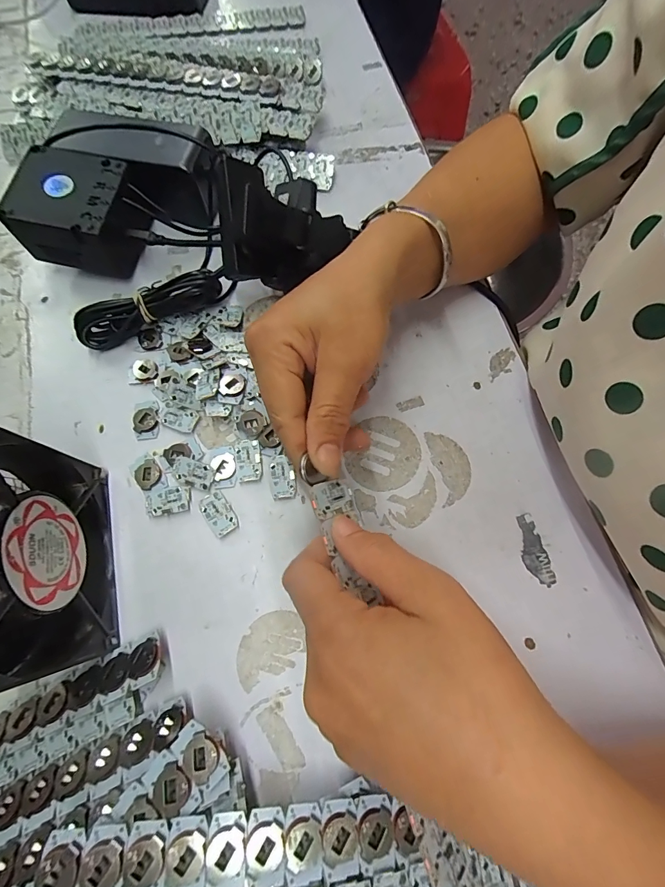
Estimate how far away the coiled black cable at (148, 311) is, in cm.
29.8
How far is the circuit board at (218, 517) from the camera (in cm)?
26.5
